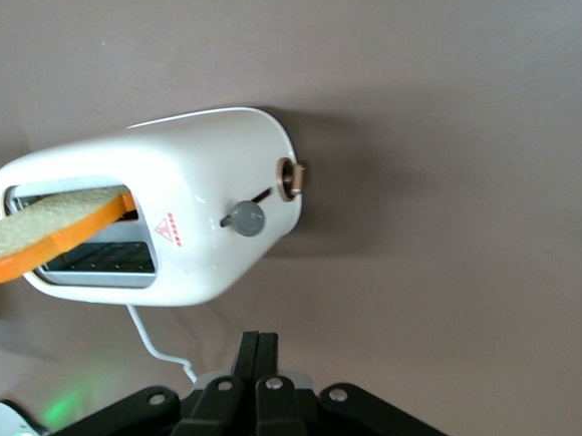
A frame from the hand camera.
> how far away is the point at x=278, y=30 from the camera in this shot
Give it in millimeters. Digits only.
340
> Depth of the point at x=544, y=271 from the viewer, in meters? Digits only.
0.331
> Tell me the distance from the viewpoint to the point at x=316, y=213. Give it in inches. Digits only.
15.4
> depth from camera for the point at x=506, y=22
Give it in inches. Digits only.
11.0
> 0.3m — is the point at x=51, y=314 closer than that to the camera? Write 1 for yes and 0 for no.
0
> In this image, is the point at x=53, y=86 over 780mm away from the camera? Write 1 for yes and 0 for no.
0
